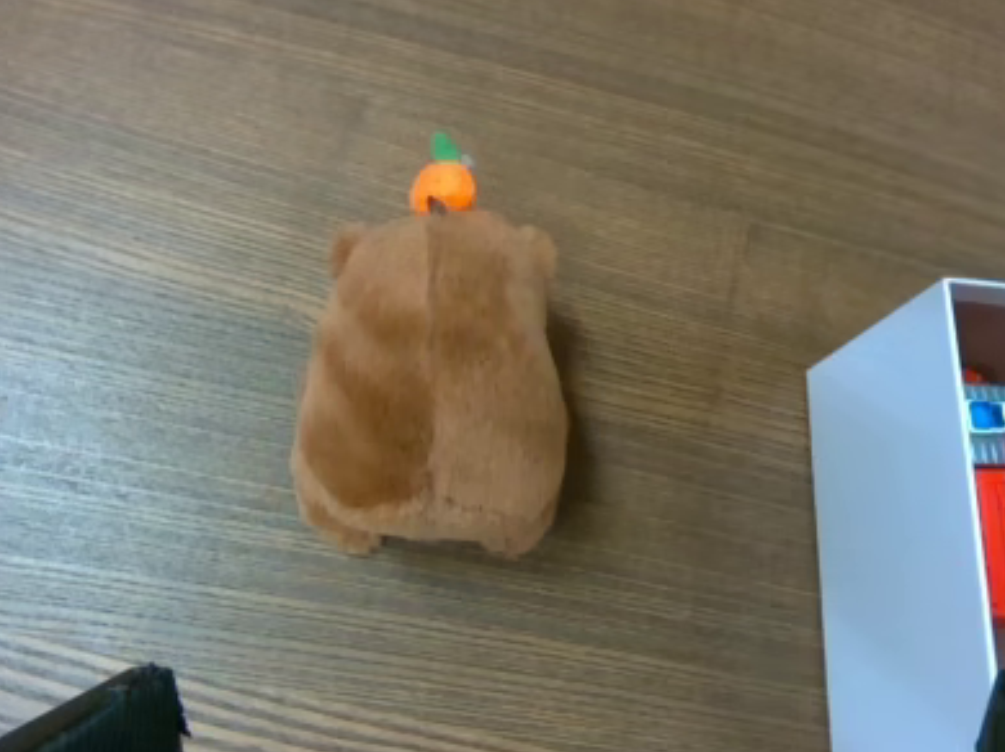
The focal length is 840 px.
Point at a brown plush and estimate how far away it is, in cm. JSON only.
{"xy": [434, 413], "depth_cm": 21.6}
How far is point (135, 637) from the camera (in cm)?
26.0
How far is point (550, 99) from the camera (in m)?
0.35
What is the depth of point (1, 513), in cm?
26.1
